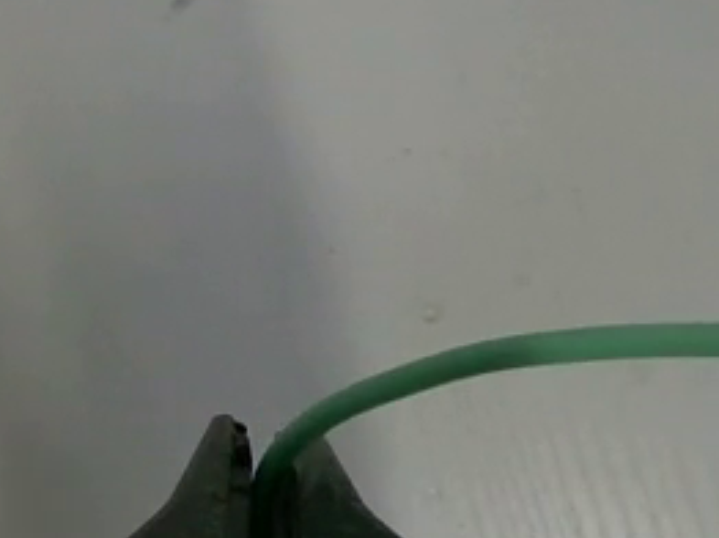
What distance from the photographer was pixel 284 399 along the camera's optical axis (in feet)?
0.796

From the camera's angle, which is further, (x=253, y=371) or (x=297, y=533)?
(x=253, y=371)

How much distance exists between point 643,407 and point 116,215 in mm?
127

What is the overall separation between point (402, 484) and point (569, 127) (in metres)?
0.090

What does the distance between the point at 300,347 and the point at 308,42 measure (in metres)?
0.073

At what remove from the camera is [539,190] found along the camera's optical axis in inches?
9.83

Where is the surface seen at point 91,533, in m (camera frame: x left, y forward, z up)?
(0.060, 0.239, -0.060)

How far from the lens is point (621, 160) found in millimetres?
250

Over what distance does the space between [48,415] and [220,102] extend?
0.084m

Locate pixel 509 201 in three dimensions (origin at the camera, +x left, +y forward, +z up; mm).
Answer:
(-34, 249, 15)

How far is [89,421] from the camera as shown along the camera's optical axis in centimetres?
24.3

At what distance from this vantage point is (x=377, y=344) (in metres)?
0.244

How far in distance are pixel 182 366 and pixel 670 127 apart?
124mm

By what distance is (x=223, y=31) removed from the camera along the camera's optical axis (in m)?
0.259

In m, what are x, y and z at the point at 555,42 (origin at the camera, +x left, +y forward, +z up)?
(-0.045, 0.255, 0.053)

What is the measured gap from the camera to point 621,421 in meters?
0.240

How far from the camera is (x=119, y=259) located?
0.249m

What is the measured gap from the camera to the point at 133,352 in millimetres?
246
